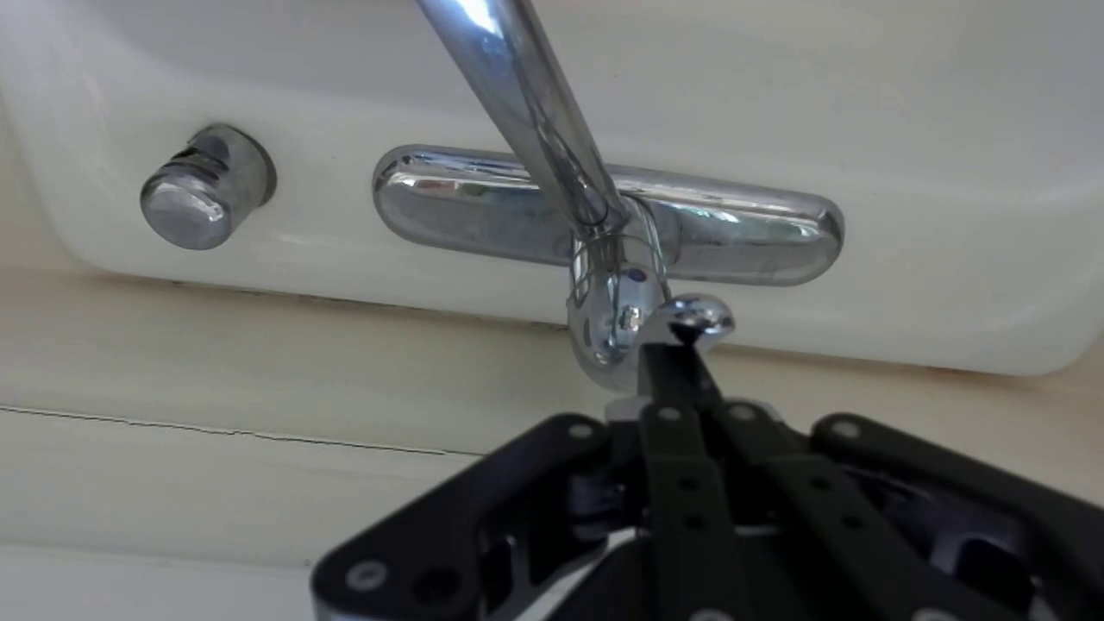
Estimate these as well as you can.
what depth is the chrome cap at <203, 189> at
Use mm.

295 mm

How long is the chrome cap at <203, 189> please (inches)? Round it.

3 in

